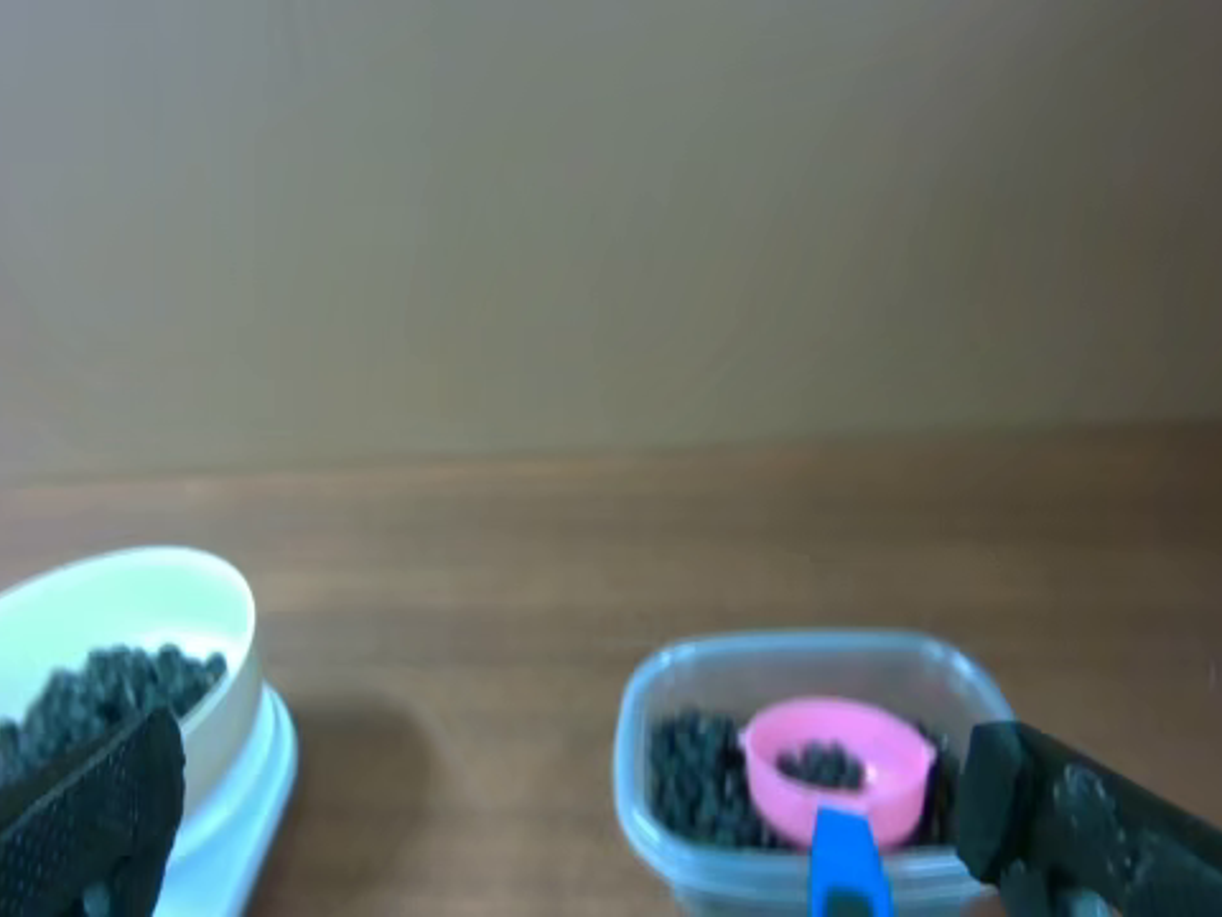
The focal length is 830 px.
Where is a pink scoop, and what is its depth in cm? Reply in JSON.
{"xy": [805, 722], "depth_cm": 37.4}
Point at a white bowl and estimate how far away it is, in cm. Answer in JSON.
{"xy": [143, 597], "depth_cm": 44.2}
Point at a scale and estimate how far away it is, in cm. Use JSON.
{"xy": [222, 839], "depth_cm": 37.4}
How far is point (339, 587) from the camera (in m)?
0.563
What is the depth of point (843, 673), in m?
0.377
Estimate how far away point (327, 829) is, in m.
0.403
